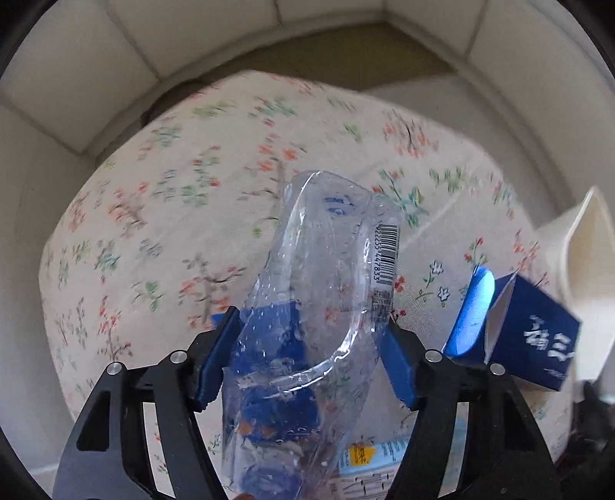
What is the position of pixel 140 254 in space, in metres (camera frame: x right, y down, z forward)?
(-0.127, 0.002, 0.147)

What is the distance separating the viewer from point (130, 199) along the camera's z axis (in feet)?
0.517

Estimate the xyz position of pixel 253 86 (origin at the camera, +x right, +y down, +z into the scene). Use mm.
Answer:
(-50, -154, 177)

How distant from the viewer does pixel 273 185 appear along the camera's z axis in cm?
15.3

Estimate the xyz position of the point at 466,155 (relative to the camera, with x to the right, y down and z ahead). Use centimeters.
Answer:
(13.1, -8.0, 15.2)

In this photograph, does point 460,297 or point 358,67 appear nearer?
point 460,297

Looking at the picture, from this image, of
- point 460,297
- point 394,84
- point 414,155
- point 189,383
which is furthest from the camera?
point 394,84

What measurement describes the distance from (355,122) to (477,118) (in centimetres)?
54.9

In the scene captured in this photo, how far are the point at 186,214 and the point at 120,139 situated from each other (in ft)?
2.500

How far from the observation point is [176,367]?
0.067 metres

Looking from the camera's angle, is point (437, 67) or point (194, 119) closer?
point (194, 119)

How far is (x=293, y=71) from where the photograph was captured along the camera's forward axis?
0.508 m

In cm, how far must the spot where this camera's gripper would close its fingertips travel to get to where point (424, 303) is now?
7.2

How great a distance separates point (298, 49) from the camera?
53.3 centimetres

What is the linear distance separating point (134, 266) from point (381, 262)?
0.561 ft

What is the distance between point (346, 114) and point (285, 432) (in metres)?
0.219

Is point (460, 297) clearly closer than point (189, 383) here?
No

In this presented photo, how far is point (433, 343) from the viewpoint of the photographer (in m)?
0.125

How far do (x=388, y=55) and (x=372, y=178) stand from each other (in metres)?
0.669

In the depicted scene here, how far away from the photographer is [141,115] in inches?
21.42

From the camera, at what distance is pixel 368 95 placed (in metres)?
0.468

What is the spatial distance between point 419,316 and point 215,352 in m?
0.115

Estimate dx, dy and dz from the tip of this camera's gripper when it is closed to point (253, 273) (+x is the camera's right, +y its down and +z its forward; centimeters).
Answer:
(-3.3, -2.2, 0.9)

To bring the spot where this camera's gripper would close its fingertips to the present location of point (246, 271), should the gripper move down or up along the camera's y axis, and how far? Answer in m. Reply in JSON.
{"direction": "up", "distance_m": 0.023}

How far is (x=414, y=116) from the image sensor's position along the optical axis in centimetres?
17.0

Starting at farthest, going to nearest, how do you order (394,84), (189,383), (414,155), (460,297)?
(394,84) → (414,155) → (460,297) → (189,383)

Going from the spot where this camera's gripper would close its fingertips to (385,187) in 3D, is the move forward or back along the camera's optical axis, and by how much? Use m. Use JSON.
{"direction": "forward", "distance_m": 0.019}
